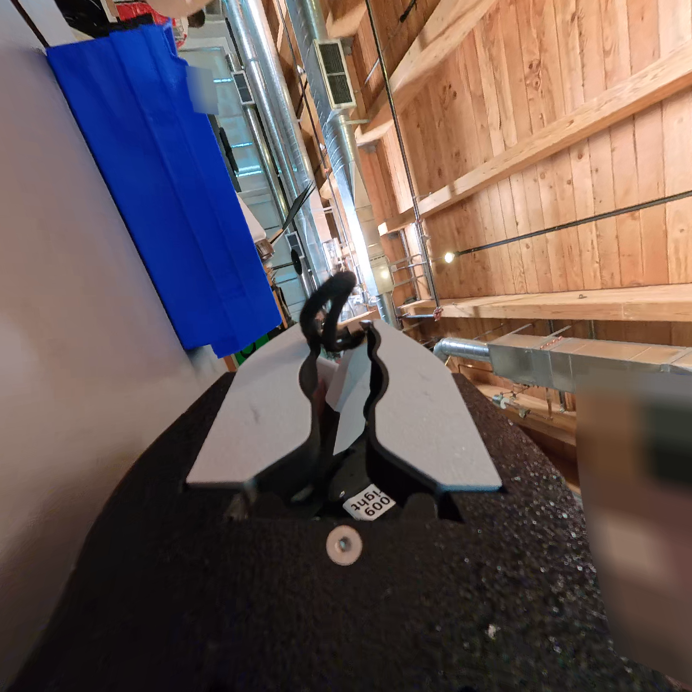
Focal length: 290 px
- est. distance the point at (397, 307) to the point at (475, 96) (metres): 2.61
- which nearer the point at (475, 96) or the point at (358, 350): point at (358, 350)
- farther-by the point at (397, 307) vs the point at (80, 496) (metres): 4.54
- deeper of the point at (18, 200) and the point at (388, 50): point at (388, 50)
